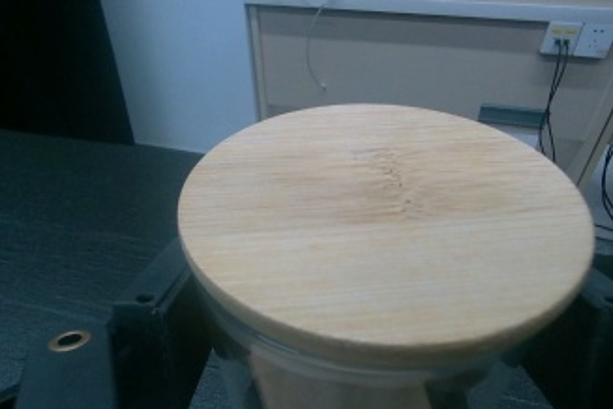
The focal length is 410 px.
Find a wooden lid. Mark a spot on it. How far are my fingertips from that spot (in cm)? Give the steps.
Where the fingertips would meet: at (352, 248), depth ≈ 11.2 cm
Wooden lid: at (388, 229), depth ≈ 6.8 cm
Forward = object depth − fingertip depth = 6.8 − 11.2 = -4.4 cm
Right of the fingertips ≈ 0.3 cm
Down from the fingertips ≈ -0.6 cm
Total distance = √(forward² + right² + down²) = √((-4.4)² + 0.3² + (-0.6)²) = 4.5 cm
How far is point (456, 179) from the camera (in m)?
0.08
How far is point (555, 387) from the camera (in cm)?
7.9
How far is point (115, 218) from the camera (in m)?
0.23
